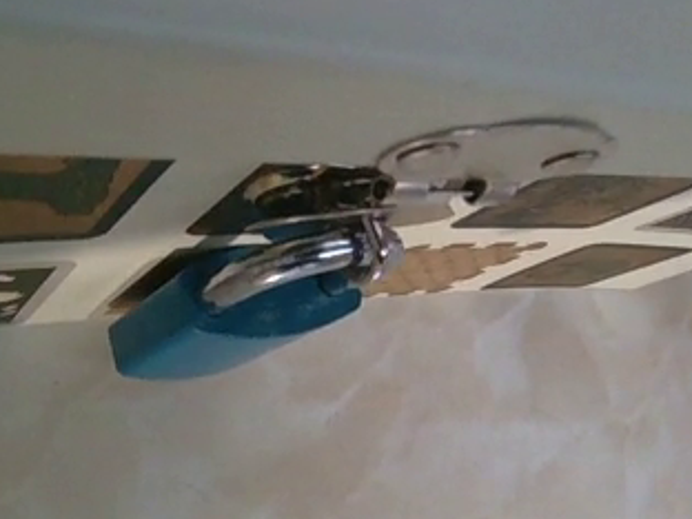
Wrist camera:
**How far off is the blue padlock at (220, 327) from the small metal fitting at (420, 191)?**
2.8 cm

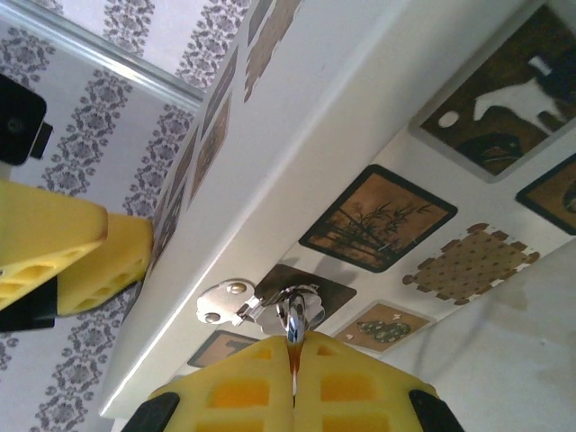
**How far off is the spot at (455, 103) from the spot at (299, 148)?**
3.0 cm

